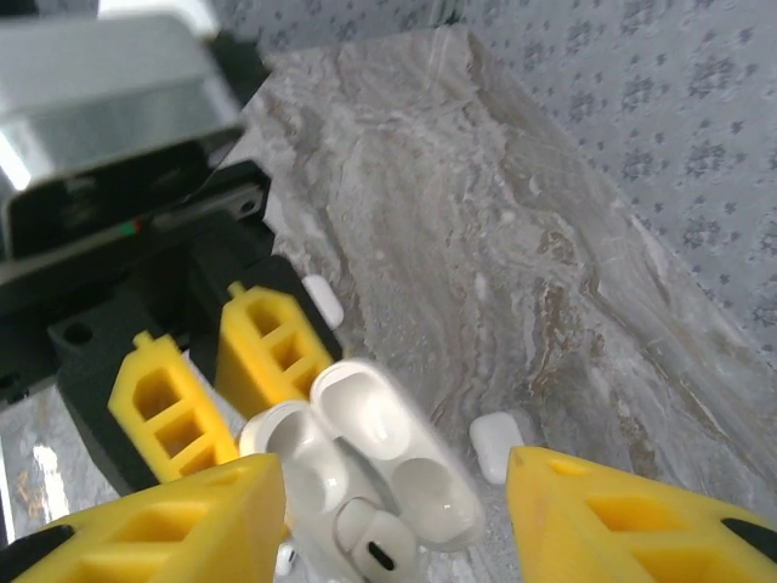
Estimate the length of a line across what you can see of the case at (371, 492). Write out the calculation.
True size ~ 4.7 cm
Edge pixels: (309, 402), (417, 558)
Size in the image = sqrt((417 - 309)**2 + (558 - 402)**2) = 190 px
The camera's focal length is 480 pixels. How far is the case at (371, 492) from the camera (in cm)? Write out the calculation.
Distance from the camera = focal length * true size / size in the image = 480 * 4.7 / 190 = 11.9 cm
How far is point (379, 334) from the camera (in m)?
0.469
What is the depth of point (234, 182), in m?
0.155
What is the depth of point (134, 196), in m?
0.092
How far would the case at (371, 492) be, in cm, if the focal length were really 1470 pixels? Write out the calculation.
Distance from the camera = focal length * true size / size in the image = 1470 * 4.7 / 190 = 36.4 cm
